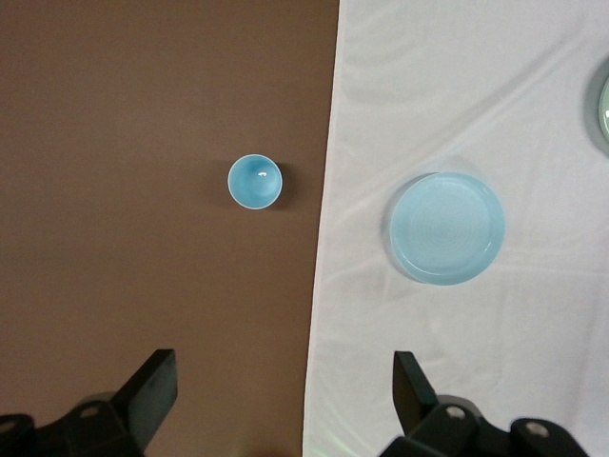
What's the camera depth reading for point (585,140)? [cm] Round it. Tell me briefly.
The camera depth at point (585,140) is 58 centimetres.

What's the camera depth reading for point (440,292)? [cm] Round it. Tell me briefly.
The camera depth at point (440,292) is 62 centimetres.

What's the camera depth reading for point (270,375)? [cm] Round it. Tell me briefly.
The camera depth at point (270,375) is 65 centimetres.

